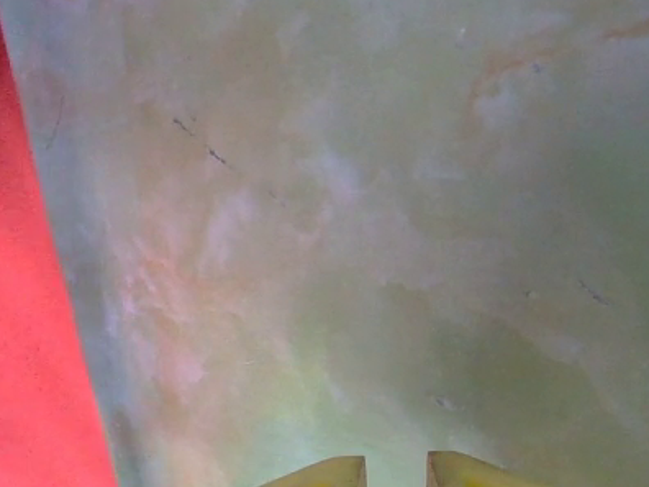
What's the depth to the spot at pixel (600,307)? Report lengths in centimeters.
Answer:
7.7 cm
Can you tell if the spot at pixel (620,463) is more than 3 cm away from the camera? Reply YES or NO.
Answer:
YES
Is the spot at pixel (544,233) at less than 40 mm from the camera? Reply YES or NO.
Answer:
NO
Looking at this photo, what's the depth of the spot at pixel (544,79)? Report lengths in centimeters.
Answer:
7.5 cm
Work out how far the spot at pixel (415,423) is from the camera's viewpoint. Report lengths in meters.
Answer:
0.108 m
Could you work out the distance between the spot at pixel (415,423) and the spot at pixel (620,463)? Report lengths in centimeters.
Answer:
3.6 cm
